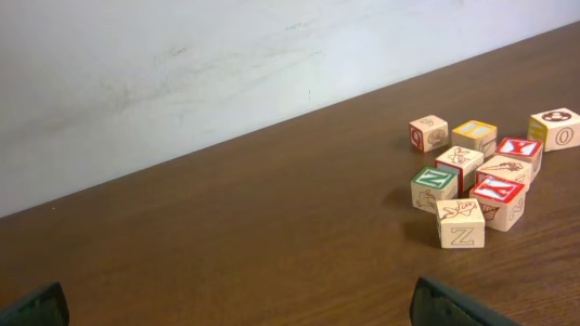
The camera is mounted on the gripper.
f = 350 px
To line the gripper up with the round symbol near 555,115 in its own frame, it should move 31.3 cm to the right and 2.9 cm down.
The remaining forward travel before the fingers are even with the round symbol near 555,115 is 26.8 cm.
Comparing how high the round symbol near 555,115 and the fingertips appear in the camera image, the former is higher.
